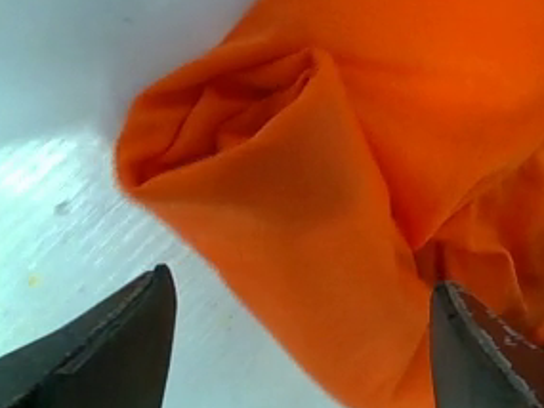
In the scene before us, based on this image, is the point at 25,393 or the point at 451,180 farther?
the point at 451,180

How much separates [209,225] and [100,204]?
0.033m

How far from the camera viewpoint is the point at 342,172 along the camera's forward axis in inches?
7.19

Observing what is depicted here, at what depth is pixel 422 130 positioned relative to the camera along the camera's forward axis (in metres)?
0.208

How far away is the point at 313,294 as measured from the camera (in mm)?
195

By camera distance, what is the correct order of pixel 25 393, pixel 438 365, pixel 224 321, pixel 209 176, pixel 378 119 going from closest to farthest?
pixel 25 393 < pixel 438 365 < pixel 209 176 < pixel 378 119 < pixel 224 321

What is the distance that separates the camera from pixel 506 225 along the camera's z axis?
24.0 cm

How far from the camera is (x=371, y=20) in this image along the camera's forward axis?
0.630ft

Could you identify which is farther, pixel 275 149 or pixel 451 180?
pixel 451 180

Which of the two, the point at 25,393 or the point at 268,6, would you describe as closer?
the point at 25,393

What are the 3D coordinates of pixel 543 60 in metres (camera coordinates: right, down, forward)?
(0.080, -0.043, 0.214)

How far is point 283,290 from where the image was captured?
19.4 centimetres

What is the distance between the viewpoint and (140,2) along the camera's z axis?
178mm

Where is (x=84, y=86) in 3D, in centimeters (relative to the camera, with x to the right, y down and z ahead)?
(-4.4, -2.8, 18.2)

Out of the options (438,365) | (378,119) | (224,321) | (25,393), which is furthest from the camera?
(224,321)

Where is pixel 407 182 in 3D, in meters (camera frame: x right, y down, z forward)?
(0.039, -0.006, 0.210)

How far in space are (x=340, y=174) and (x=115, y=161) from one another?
0.055 m

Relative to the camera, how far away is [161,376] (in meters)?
0.142

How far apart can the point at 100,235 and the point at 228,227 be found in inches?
1.56

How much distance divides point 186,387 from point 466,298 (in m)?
0.130

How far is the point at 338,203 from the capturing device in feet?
0.605

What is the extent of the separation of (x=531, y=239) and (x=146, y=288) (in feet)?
0.520

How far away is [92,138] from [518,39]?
0.121 metres
